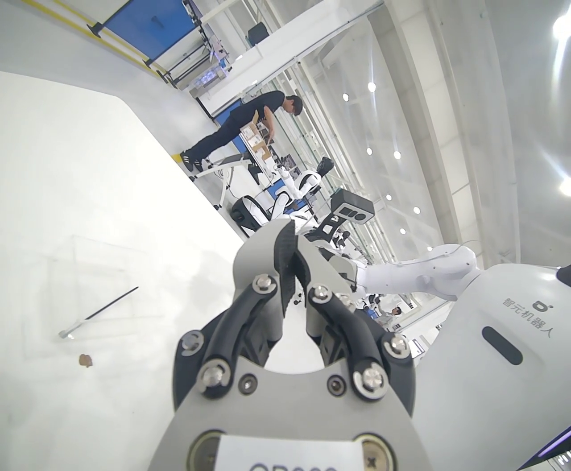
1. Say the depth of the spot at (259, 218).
2.75 m
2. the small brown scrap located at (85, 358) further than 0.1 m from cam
Yes
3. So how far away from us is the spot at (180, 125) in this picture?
3.01 m
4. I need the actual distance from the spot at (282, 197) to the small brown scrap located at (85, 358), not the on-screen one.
2.59 m
